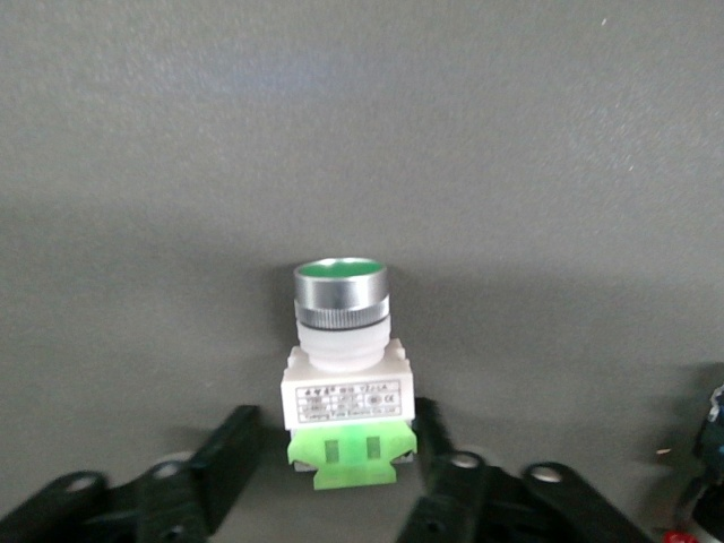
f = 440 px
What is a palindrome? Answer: A palindrome is a word or phrase that reads the same forwards and backwards.
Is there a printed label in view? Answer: Yes, there is.
Which is closest to the camera between the surface at (618, 320) and the green button seen at (343, 373)? Answer: green button seen at (343, 373)
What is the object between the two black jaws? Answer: A push button switch
I want to know how far the surface at (694, 335) is from the camera. (in cm) Roughly is fine. Leave out the unit. Answer: 16
How far away does the surface at (152, 54) sit from the point where this was shot in cm? Roughly is fine. Leave out the unit. Answer: 13
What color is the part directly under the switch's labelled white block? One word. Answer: Green
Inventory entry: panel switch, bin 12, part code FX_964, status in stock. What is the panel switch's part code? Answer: The panel switch's part code is FX_964.
